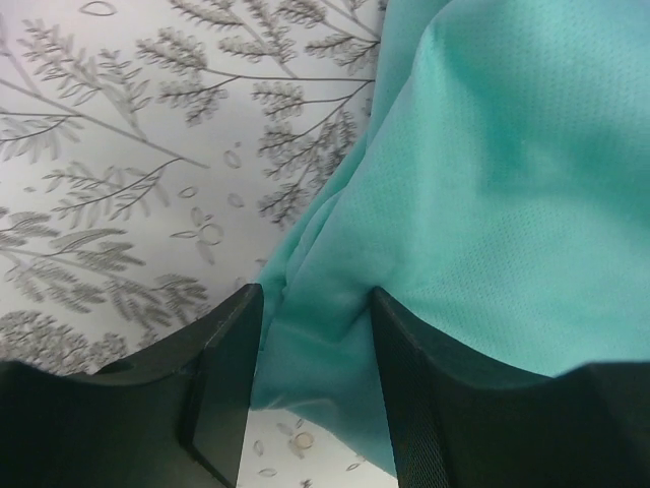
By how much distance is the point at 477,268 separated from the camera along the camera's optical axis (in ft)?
0.474

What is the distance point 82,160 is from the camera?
0.481 ft

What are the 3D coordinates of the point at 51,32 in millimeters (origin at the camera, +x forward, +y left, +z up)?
(139, 94, 76)

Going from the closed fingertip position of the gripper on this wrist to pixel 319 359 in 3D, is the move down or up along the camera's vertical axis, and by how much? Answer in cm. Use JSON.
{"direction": "down", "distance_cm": 2.4}

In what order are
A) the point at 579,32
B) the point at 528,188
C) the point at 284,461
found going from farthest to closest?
the point at 284,461 → the point at 528,188 → the point at 579,32

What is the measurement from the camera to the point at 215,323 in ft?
0.337

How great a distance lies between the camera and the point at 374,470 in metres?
0.171

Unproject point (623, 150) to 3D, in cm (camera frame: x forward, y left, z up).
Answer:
(12.6, -9.8, 3.1)

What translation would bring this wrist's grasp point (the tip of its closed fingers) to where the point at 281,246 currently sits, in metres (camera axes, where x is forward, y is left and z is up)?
(0.003, 0.012, 0.018)

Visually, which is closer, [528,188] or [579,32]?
[579,32]

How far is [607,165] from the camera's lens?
130mm

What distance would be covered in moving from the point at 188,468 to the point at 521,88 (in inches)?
5.32

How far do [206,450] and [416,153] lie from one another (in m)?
0.102

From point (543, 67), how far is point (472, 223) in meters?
0.053

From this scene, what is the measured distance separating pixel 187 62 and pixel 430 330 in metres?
0.123

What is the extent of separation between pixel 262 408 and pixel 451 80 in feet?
0.450

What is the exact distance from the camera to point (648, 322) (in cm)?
15.1

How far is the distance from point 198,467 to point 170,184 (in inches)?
4.07

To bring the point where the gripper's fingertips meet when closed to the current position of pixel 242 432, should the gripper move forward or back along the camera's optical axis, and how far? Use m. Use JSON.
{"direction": "back", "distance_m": 0.032}

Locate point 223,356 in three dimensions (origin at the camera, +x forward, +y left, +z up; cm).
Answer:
(9.4, 2.2, -2.6)

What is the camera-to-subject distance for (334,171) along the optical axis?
151mm

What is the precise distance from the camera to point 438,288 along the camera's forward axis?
14.7cm

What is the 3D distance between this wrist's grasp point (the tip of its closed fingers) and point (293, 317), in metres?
0.011

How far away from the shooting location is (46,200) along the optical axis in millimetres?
148

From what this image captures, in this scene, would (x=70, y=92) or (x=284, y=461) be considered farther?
(x=284, y=461)

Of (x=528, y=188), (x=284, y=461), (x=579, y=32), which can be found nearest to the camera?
(x=579, y=32)
